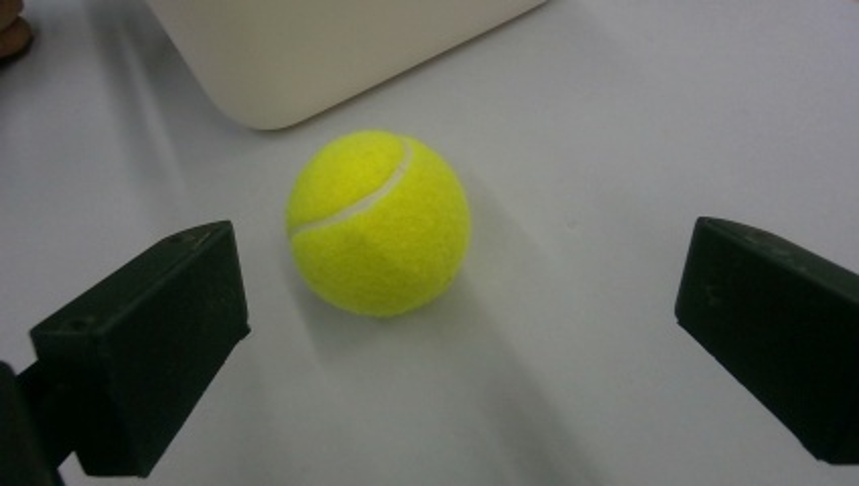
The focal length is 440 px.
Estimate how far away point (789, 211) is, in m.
0.192
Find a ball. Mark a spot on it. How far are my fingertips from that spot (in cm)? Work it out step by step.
Where the fingertips would meet: pixel (463, 276), depth ≈ 11.2 cm
Ball: pixel (379, 221), depth ≈ 13.3 cm
Forward = object depth - fingertip depth = 13.3 - 11.2 = 2.1 cm
Right of the fingertips ≈ -2.3 cm
Down from the fingertips ≈ -1.5 cm
Straight-line distance = √(forward² + right² + down²) = √(2.1² + (-2.3)² + (-1.5)²) = 3.5 cm
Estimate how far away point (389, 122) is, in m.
0.238
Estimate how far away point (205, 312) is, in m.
0.077
